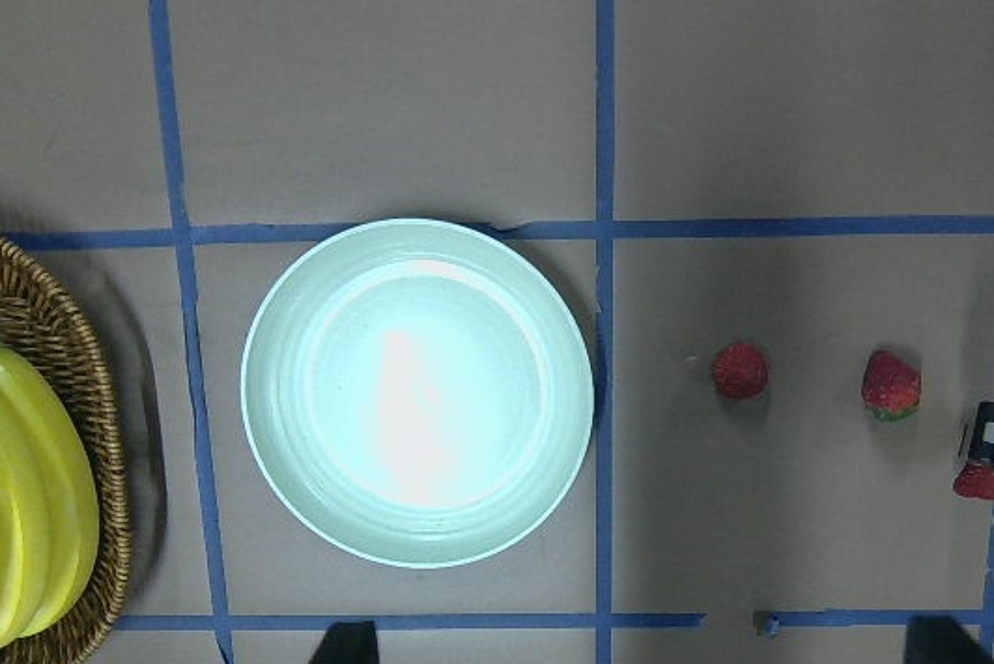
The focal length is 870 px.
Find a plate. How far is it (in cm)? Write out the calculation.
Position in the image: (419, 397)
Endpoints: (241, 393), (593, 393)
Size in pixels = 593 - 241 = 352 px
Physical size: about 19.5 cm
Distance = focal length * physical size / size in pixels = 870 * 19.5 / 352 = 48.2 cm
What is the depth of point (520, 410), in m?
0.502
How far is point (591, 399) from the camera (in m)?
0.482
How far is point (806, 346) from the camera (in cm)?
50.0
